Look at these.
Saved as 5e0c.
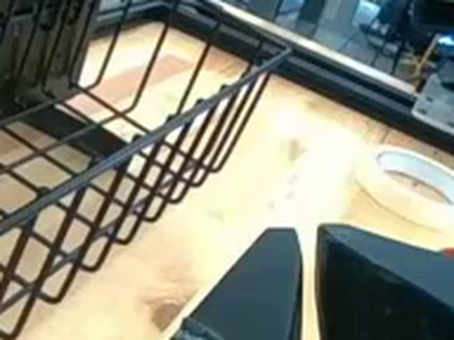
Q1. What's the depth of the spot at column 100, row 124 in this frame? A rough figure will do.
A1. Approximately 51 cm

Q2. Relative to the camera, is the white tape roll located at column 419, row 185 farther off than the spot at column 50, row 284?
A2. Yes

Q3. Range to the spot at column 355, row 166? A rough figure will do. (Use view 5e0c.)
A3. Approximately 61 cm

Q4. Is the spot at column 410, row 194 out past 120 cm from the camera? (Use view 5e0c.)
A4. No

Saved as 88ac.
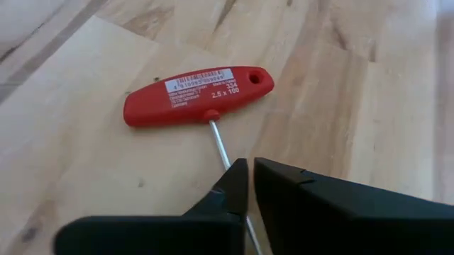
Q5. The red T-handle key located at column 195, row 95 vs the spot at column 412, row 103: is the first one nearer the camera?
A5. Yes

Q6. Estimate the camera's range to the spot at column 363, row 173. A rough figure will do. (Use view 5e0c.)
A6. Approximately 59 cm

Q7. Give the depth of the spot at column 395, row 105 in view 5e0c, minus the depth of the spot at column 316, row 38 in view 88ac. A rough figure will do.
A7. 58 cm

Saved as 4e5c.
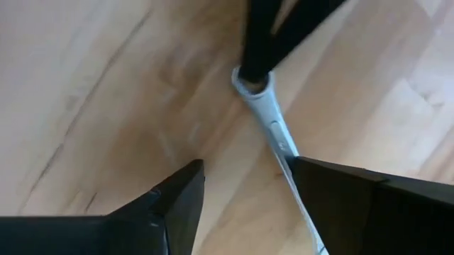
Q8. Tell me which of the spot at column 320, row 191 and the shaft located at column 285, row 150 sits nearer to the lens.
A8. The spot at column 320, row 191

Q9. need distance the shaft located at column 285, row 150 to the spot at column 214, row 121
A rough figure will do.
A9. Approximately 4 cm

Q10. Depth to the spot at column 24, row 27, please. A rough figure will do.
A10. Approximately 9 cm

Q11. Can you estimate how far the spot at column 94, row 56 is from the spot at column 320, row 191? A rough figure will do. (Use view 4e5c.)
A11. Approximately 11 cm

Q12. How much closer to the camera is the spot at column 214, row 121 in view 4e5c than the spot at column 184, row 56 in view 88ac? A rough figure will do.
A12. 2 cm

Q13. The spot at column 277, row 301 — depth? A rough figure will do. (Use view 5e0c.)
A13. Approximately 7 cm

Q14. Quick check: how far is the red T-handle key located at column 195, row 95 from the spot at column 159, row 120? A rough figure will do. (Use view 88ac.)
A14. Approximately 2 cm

